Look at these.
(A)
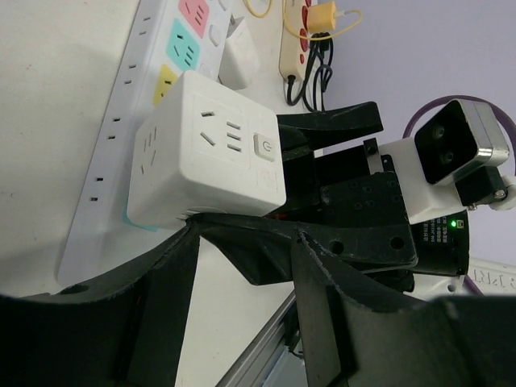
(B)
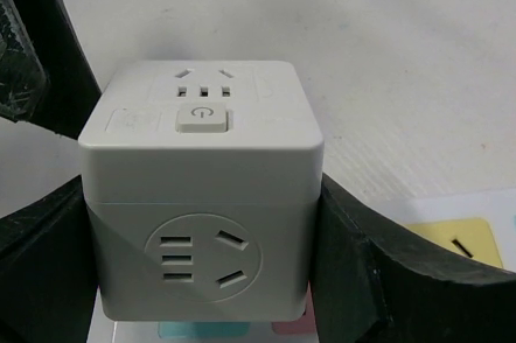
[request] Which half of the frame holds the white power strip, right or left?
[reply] Right.
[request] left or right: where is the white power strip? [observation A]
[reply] Left.
